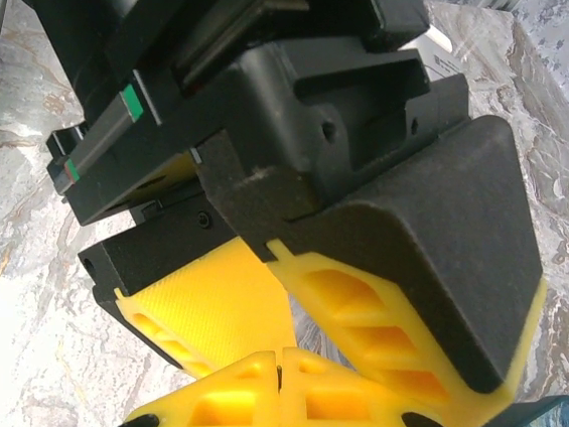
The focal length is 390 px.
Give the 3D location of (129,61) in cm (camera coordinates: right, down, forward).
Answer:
(-2.3, -2.3, 5.9)

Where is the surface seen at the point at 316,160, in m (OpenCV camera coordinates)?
(0.004, -0.007, 0.051)

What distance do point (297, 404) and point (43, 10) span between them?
0.297 feet

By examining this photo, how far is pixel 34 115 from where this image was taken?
0.344m

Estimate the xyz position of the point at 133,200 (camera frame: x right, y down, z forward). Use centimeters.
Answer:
(-3.5, -0.3, 8.9)

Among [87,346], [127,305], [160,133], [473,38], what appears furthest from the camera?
[473,38]

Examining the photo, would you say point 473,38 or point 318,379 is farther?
point 473,38

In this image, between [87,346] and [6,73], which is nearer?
[87,346]

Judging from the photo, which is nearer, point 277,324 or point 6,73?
point 277,324

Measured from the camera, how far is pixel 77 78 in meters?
0.078

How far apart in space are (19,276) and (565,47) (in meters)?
0.755

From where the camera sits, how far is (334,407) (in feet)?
0.238

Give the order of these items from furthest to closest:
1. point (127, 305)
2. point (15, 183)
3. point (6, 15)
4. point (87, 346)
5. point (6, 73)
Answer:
point (6, 15) → point (6, 73) → point (15, 183) → point (87, 346) → point (127, 305)

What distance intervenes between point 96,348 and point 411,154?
275mm

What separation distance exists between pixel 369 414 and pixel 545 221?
470mm

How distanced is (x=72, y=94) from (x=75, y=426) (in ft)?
0.932

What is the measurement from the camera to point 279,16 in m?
0.049

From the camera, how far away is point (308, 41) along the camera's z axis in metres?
0.053

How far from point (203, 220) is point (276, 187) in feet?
0.218

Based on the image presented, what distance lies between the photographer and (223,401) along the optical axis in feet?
0.233

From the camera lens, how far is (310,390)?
7.1 centimetres

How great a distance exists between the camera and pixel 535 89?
565 mm

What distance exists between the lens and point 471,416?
0.208 feet
